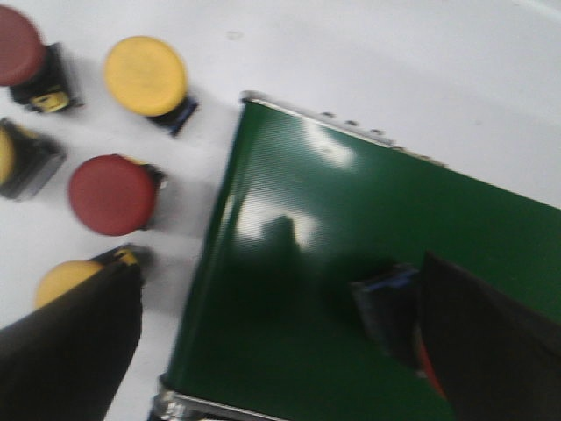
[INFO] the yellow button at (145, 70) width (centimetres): 4
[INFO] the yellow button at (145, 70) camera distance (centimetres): 20
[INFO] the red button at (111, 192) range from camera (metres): 0.20
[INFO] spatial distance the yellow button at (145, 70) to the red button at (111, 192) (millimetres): 59
